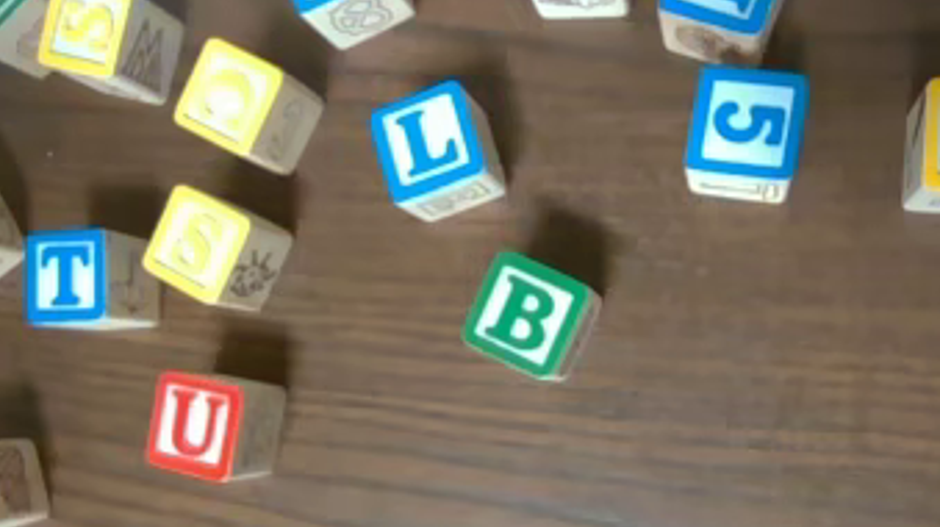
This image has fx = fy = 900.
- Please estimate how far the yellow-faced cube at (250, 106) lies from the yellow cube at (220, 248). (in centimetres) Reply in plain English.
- Straight-line distance, the yellow-faced cube at (250, 106) to the yellow cube at (220, 248): 4.5cm.
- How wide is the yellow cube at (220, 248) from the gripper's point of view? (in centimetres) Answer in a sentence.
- A gripper closing on the yellow cube at (220, 248) needs an opening of about 3.9cm.
